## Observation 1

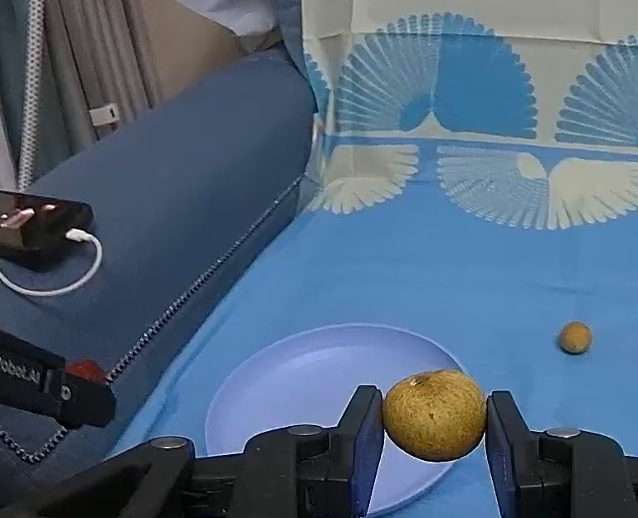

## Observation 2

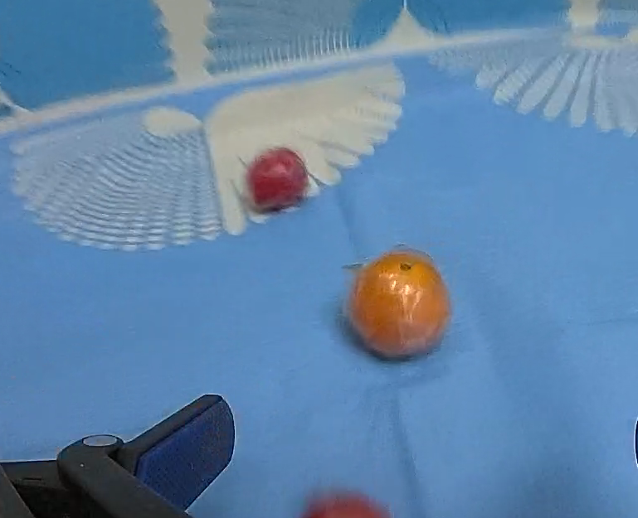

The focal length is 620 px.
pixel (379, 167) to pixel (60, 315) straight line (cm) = 18.2
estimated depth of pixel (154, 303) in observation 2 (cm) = 28.3
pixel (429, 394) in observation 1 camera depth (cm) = 13.2
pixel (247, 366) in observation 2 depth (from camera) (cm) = 24.6
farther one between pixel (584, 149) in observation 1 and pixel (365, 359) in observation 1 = pixel (584, 149) in observation 1
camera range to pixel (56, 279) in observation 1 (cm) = 45.5
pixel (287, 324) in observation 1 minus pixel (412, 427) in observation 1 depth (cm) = 45.7
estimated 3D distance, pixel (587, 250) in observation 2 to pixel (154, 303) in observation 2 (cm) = 19.9
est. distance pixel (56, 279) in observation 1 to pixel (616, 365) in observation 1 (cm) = 44.7
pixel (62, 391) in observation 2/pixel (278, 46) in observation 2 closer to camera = pixel (62, 391) in observation 2
